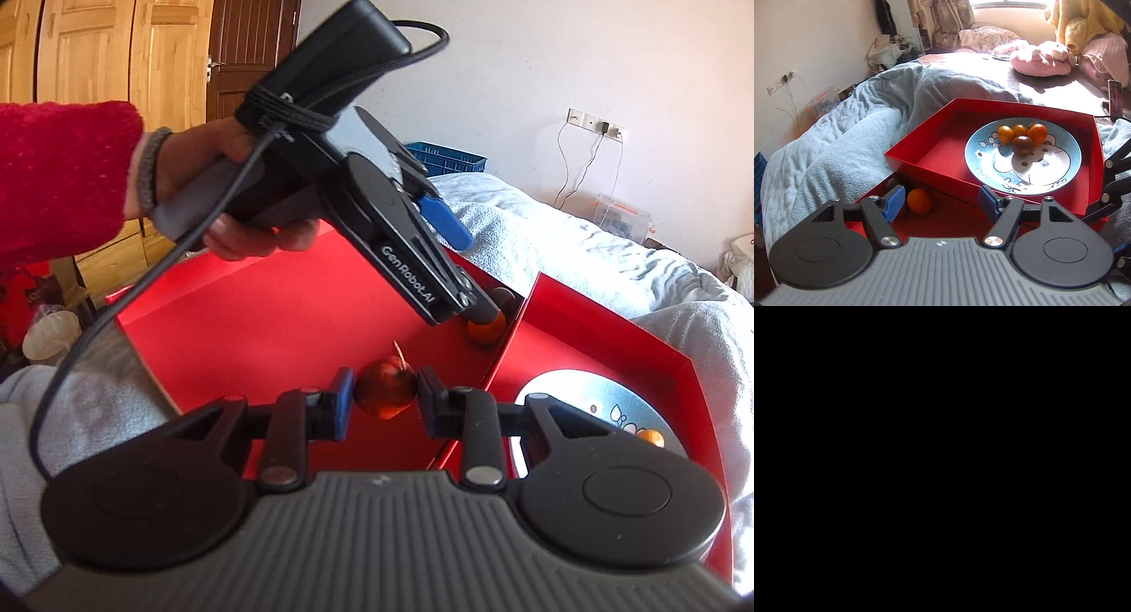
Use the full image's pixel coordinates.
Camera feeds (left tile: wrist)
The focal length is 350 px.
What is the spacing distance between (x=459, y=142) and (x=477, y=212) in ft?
5.633

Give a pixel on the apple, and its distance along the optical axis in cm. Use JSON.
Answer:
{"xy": [386, 387], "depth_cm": 13.6}

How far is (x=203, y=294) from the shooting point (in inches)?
12.12

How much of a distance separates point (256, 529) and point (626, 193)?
2182 millimetres

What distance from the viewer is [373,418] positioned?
0.246 metres

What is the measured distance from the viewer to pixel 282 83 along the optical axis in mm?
122

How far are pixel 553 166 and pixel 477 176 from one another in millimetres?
986

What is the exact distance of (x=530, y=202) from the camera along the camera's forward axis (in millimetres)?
932

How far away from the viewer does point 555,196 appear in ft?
5.977

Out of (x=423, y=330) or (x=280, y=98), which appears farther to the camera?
(x=423, y=330)

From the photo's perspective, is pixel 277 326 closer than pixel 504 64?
Yes

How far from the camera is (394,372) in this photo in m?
0.139

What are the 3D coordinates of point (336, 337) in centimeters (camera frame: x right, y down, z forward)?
(-4.0, 3.9, 30.3)

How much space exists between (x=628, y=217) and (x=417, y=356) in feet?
5.754

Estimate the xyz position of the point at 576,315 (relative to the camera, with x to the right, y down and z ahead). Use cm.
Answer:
(22.9, 2.6, 36.6)

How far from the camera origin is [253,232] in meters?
0.175

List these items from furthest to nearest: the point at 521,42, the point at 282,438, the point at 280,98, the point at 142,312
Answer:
the point at 521,42
the point at 142,312
the point at 280,98
the point at 282,438

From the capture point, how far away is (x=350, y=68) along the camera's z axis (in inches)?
4.68
